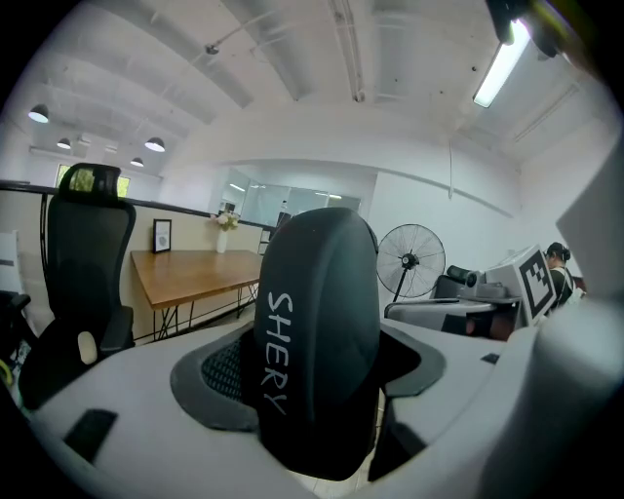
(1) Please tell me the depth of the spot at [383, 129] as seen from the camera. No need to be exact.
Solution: 5 ft
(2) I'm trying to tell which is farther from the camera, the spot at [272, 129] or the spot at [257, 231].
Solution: the spot at [272, 129]
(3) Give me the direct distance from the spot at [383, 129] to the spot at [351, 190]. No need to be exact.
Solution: 7 ft
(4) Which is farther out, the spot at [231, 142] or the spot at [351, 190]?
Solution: the spot at [351, 190]
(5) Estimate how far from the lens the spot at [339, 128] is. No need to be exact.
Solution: 6 ft
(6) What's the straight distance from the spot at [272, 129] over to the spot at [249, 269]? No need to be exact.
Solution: 9 ft
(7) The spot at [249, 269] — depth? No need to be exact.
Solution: 3 ft
